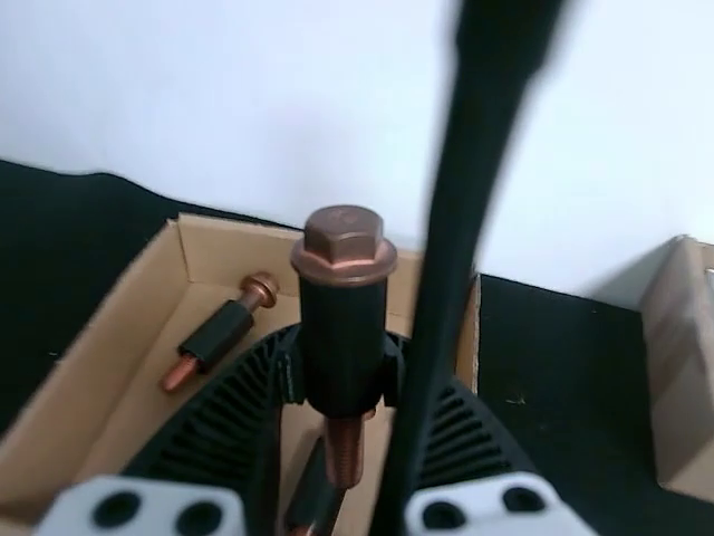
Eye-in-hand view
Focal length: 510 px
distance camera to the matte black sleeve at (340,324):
10cm
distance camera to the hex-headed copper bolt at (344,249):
10cm
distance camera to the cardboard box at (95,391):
22cm
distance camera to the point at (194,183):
33cm
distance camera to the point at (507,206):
27cm
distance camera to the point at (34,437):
19cm
